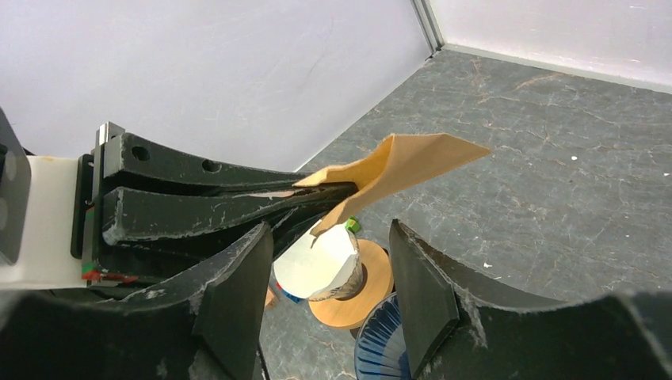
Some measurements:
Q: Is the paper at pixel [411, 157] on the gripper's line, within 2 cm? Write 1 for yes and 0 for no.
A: 0
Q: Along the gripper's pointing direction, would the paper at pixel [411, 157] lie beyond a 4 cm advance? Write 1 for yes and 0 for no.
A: 0
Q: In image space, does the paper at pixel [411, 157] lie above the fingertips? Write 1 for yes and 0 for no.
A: 1
